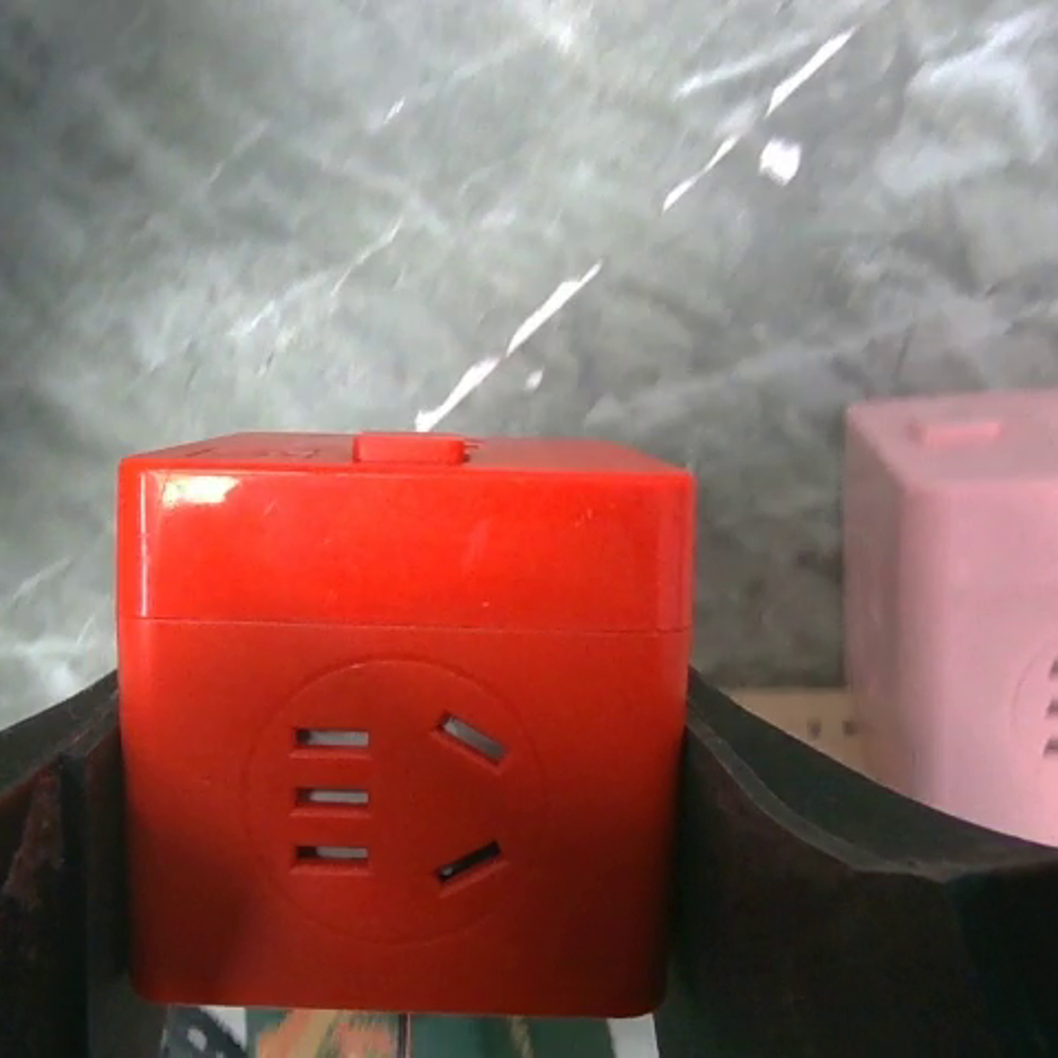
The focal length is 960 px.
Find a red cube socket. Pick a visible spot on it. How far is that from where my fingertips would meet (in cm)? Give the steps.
Where the fingertips would meet: at (416, 645), depth ≈ 14.9 cm
Red cube socket: at (406, 594), depth ≈ 9.3 cm
Ahead = object depth − fingertip depth = 9.3 − 14.9 = -5.6 cm
Right of the fingertips ≈ 0.1 cm
Down from the fingertips ≈ -1.2 cm
Straight-line distance = √(ahead² + right² + down²) = √((-5.6)² + 0.1² + (-1.2)²) = 5.7 cm
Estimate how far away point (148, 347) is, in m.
0.21
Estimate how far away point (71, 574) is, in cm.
23.6
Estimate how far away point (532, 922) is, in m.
0.10
